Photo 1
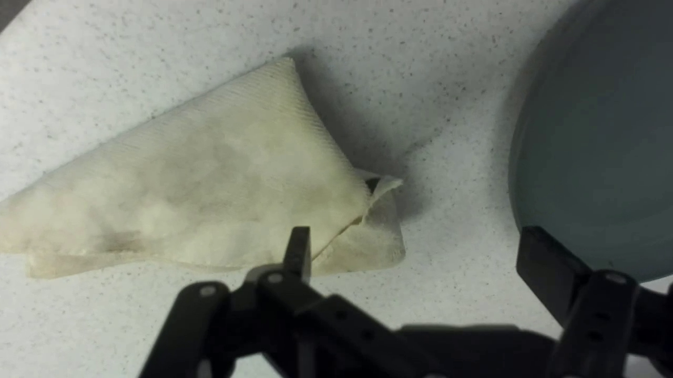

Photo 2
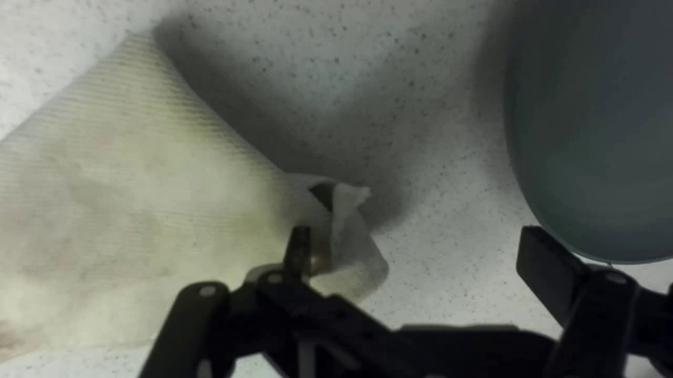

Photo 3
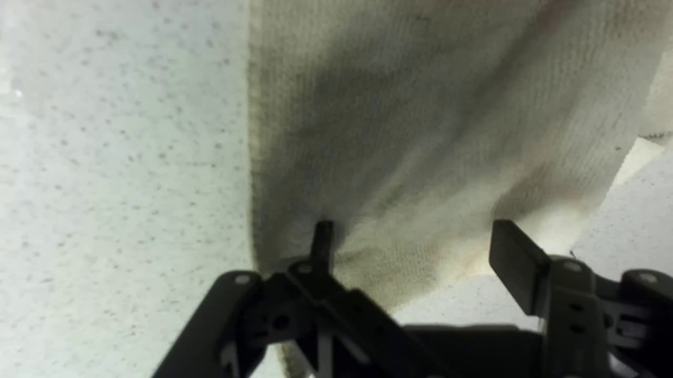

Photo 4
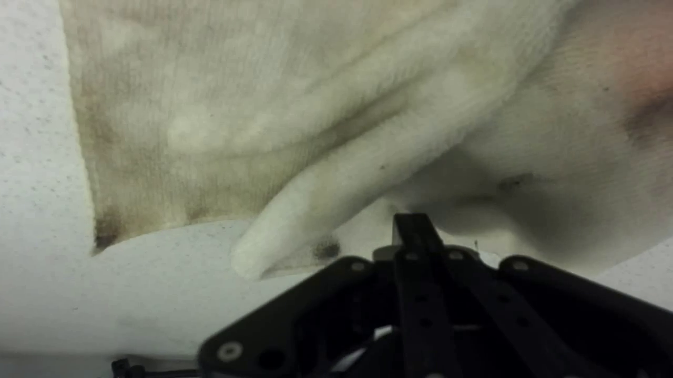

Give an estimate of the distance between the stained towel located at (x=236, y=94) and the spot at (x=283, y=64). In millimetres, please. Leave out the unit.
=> 23
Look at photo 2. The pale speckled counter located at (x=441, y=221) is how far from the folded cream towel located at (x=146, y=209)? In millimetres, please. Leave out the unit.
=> 148
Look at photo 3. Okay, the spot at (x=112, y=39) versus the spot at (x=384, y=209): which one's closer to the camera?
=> spot at (x=112, y=39)
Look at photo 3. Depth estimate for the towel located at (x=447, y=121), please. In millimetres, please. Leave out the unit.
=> 135
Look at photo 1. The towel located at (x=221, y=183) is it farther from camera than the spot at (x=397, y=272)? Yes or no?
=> no
